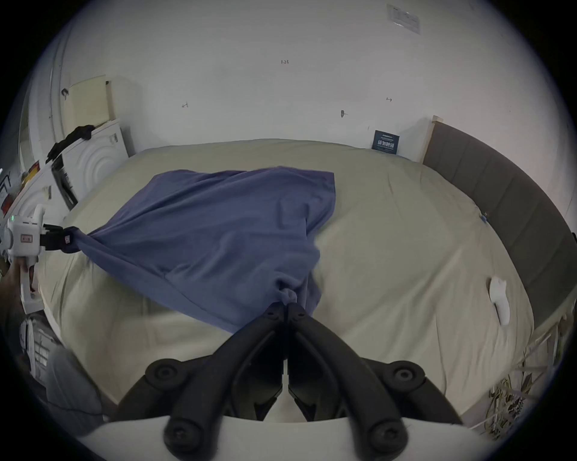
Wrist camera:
[request] Please report the distance between the lens and the shirt at pixel (218, 218).
[reply] Around 304 millimetres.
[request] How far is pixel (428, 289) from the bed at pixel (391, 248)?
[reply] About 114 millimetres apart.
[request] The bed at pixel (391, 248) or pixel (428, 289), farther from camera?
[reply] The bed at pixel (391, 248) lies farther out.
[request] Along the viewing direction, how far away is pixel (361, 161)?
[reply] Its depth is about 665 millimetres.
[request] Is pixel (369, 319) further back in the scene than pixel (400, 166)? (Y/N)
[reply] N
[request] At what distance from the camera does pixel (398, 337) appear?
[reply] Its depth is about 185 millimetres.
[request] From the camera's point of view, is pixel (295, 126) or pixel (410, 312) farther away?
[reply] Probably pixel (295, 126).
